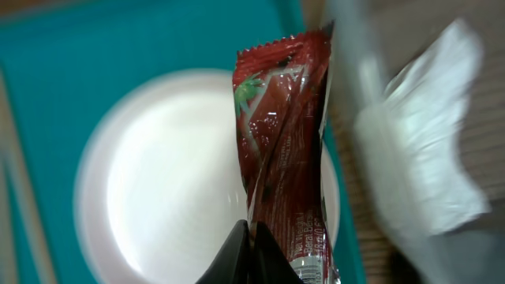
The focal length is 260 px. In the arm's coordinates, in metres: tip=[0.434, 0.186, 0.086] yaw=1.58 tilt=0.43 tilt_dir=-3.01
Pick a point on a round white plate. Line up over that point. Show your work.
Round white plate: at (160, 194)
Going straight down, the gripper lands at: (257, 191)
Gap right in the image ~ -0.066 m
Gap up in the image ~ -0.002 m
Image right, in the arm's axes = (cos(yaw), sin(yaw)) = (cos(1.58), sin(1.58)) = (-0.009, 1.000)
Image up, in the arm's axes = (-sin(yaw), cos(yaw)) = (-1.000, -0.009)
Move = gap right * image right + gap up * image up = -0.066 * (-0.009, 1.000) + (-0.002) * (-1.000, -0.009) = (0.003, -0.066) m
Goal = tip + move = (0.434, 0.186) + (0.003, -0.066) = (0.437, 0.120) m
Length of the move = sqrt(0.003**2 + (-0.066)**2) = 0.066 m
Lined up before moving (within 0.02 m)? 0.066 >= 0.02, so no
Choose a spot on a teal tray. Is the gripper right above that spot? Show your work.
Teal tray: at (84, 50)
Going straight down, the gripper lands at: (257, 191)
Gap right in the image ~ -0.124 m
Gap up in the image ~ 0.100 m
Image right, in the arm's axes = (cos(yaw), sin(yaw)) = (cos(1.58), sin(1.58)) = (-0.009, 1.000)
Image up, in the arm's axes = (-sin(yaw), cos(yaw)) = (-1.000, -0.009)
Move = gap right * image right + gap up * image up = -0.124 * (-0.009, 1.000) + 0.100 * (-1.000, -0.009) = (-0.099, -0.125) m
Goal = tip + move = (0.434, 0.186) + (-0.099, -0.125) = (0.335, 0.061) m
Length of the move = sqrt((-0.099)**2 + (-0.125)**2) = 0.159 m
Lined up (within 0.02 m)? 0.159 >= 0.02, so no
